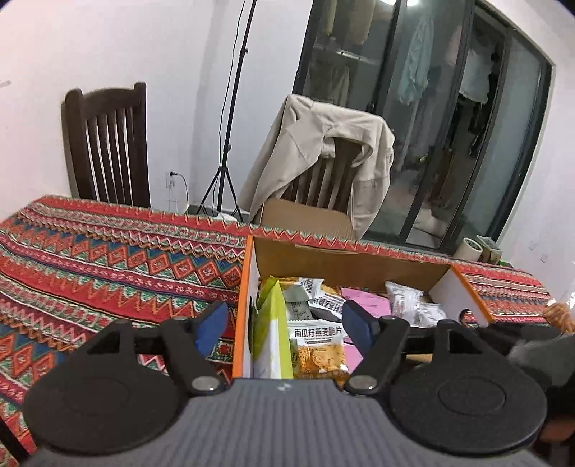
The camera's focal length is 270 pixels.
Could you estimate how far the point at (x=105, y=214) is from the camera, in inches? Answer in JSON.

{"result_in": 16.2}

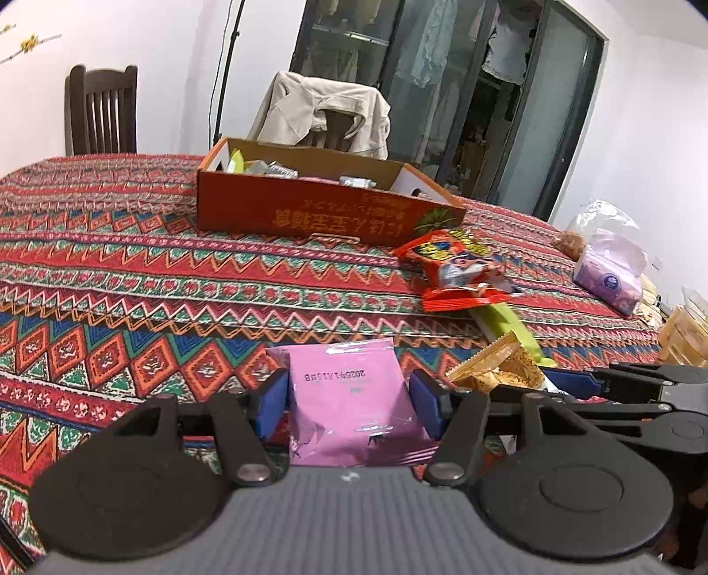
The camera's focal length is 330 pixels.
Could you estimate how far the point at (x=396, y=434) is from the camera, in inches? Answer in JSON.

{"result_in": 4.9}

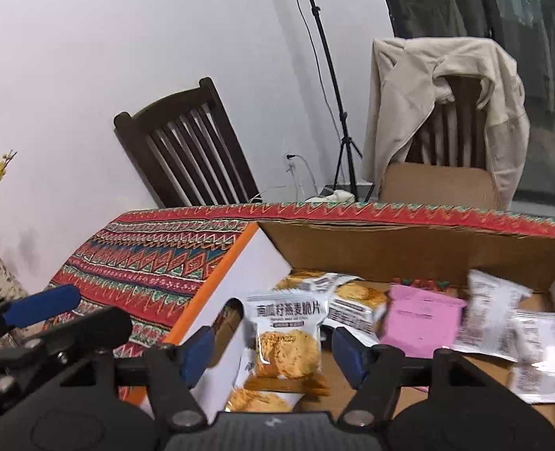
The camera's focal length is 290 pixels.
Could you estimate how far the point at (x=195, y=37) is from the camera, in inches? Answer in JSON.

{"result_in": 33.2}

